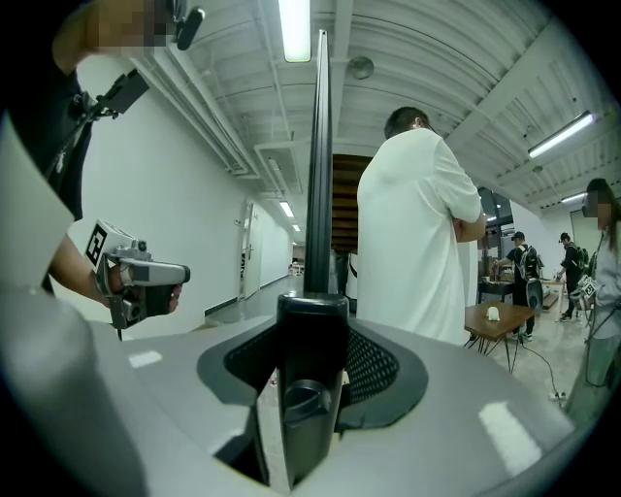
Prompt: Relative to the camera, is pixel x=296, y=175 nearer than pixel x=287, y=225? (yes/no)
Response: Yes

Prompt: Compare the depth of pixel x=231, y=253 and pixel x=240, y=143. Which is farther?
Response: Pixel x=231, y=253

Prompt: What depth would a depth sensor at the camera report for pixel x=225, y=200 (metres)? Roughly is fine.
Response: 2.3 meters

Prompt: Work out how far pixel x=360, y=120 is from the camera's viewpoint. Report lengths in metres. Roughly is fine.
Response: 1.5 meters

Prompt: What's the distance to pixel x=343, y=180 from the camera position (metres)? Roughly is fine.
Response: 2.5 meters

